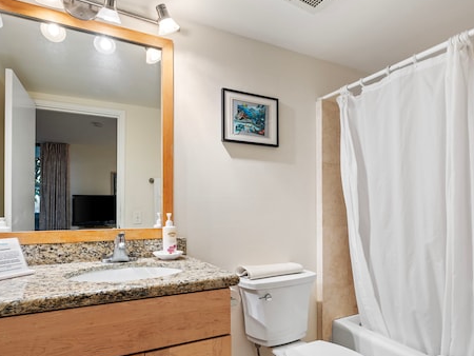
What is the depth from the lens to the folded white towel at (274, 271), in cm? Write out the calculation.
Edges: (236, 273), (304, 268)
Physical size parallel to the image plane ≈ 38.0 cm
Apparent size = sqrt((304 - 236)^2 + (273 - 268)^2) = 68 px
Focal length ≈ 290 px
Distance = focal length * physical size / apparent size = 290 * 38.0 / 68 = 162.1 cm
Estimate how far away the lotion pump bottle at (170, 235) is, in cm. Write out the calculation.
Edges: (169, 212), (169, 253)
Physical size parallel to the image plane ≈ 20.1 cm
Apparent size = 253 - 212 = 41 px
Distance = focal length * physical size / apparent size = 290 * 20.1 / 41 = 142.2 cm
